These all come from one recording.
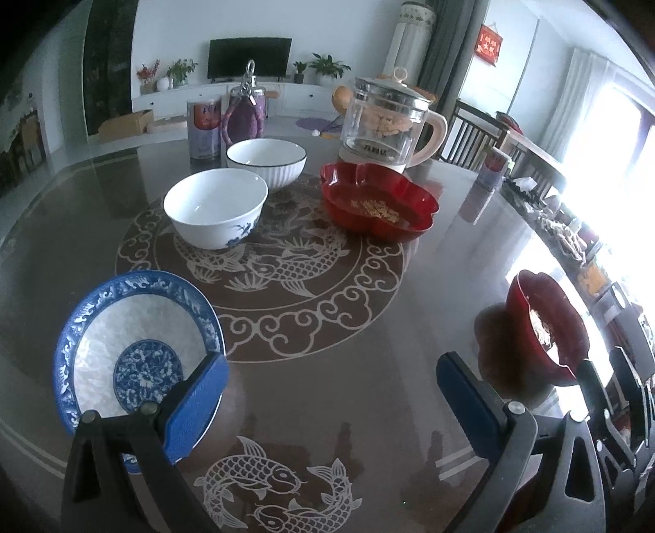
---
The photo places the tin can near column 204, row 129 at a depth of 33.4 cm.
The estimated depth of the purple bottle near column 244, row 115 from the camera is 33.4 cm.
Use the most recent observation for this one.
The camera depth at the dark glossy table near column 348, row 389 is 18.7 cm.
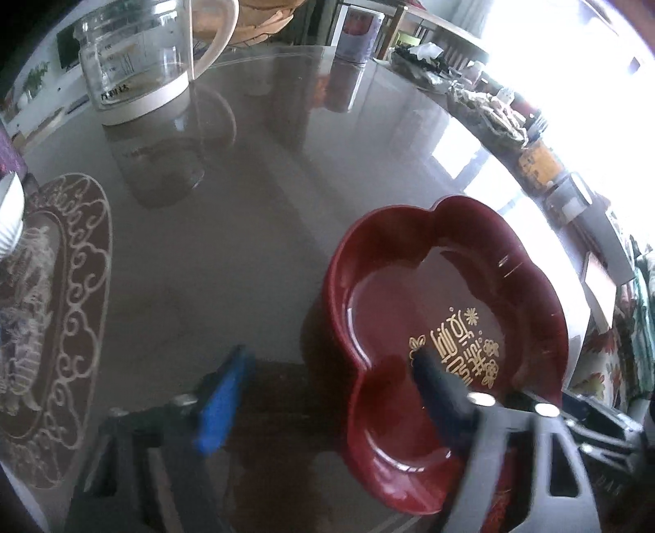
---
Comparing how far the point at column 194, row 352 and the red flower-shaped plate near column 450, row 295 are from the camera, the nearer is the point at column 194, row 352.
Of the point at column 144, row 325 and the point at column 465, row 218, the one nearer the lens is the point at column 144, row 325.
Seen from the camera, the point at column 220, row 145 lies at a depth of 19.0 cm.
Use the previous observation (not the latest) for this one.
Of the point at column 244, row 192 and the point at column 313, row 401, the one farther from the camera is the point at column 244, row 192.
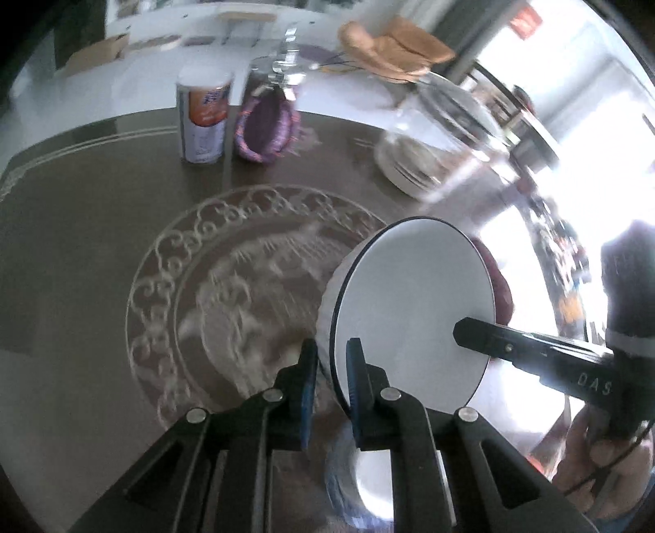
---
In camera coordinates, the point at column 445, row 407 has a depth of 12.9 cm.
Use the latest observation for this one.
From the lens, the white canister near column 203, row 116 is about 19.8 cm away.
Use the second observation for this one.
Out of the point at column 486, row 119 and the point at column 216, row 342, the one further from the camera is the point at column 486, row 119.
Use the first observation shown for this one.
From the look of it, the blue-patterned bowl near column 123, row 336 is 15.4 cm from the camera.
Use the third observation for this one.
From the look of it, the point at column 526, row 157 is 210.7 cm from the camera.
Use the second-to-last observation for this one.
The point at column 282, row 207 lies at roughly 17.5 cm from the camera.
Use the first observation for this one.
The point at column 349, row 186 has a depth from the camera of 37.7 cm.
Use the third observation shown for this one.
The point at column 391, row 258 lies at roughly 14.3 cm from the camera.
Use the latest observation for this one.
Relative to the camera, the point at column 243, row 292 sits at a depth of 23.7 cm.
